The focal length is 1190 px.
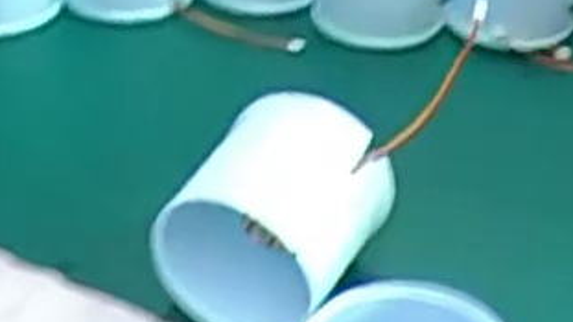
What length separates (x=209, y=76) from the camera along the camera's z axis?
1.729 ft

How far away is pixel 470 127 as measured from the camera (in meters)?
0.512

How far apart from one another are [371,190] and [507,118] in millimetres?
167

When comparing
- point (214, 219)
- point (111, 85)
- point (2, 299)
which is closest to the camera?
point (214, 219)

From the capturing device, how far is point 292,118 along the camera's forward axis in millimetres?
363

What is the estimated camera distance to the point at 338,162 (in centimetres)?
35.9

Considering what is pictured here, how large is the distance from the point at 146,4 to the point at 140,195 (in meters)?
0.120

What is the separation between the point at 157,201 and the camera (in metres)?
0.596

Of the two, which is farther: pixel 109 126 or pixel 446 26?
pixel 109 126

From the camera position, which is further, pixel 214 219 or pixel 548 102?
pixel 548 102

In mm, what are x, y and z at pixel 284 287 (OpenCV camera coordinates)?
(0, 35, 332)

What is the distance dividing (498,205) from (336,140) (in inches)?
8.01

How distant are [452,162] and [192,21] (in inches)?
5.10

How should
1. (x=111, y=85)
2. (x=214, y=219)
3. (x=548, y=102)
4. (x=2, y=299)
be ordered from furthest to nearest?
(x=111, y=85)
(x=548, y=102)
(x=2, y=299)
(x=214, y=219)

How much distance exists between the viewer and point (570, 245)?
551 millimetres

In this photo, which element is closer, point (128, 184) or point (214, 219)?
point (214, 219)

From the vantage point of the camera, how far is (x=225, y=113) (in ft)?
1.786

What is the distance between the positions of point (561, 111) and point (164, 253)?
0.721 feet

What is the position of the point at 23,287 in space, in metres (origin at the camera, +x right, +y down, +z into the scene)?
(-0.078, 0.038, 0.366)

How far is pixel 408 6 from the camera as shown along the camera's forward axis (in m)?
0.508

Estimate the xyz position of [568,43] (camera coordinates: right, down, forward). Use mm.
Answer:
(118, -50, 493)

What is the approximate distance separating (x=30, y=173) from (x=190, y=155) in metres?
0.083

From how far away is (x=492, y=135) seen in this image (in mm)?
515
